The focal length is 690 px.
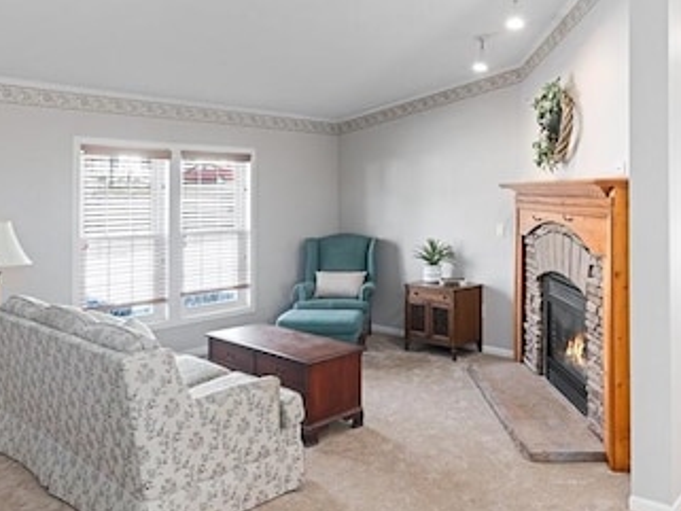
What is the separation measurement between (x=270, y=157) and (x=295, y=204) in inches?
22.1

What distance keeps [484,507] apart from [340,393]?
1.29m

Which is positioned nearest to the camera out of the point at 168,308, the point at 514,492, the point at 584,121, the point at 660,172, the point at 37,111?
the point at 660,172

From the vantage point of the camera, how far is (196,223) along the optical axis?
246 inches

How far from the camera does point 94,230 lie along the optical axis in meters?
5.58

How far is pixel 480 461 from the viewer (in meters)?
3.71

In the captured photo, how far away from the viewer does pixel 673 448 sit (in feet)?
9.60

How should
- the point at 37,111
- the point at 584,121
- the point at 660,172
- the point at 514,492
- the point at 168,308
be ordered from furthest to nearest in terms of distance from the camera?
the point at 168,308 → the point at 37,111 → the point at 584,121 → the point at 514,492 → the point at 660,172

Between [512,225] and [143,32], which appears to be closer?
[143,32]

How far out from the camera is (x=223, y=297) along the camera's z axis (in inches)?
256

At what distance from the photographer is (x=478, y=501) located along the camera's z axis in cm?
324

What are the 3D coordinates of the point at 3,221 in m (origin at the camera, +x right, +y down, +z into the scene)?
(-2.26, -0.25, 4.86)

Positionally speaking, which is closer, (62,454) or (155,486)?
(155,486)

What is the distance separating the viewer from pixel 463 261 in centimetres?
633

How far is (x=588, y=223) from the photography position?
3.80 meters

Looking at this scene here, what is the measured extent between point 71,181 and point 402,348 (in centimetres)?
311

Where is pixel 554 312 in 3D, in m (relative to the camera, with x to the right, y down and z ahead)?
(1.54, 0.40, 4.87)

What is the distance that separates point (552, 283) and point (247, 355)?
2.18m

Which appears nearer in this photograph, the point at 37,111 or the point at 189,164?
the point at 37,111

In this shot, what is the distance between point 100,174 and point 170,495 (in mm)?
3290

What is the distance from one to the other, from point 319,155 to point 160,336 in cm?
242

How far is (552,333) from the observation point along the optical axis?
4.94 m

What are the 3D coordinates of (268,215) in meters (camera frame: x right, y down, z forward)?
(-0.68, -0.40, 6.71)
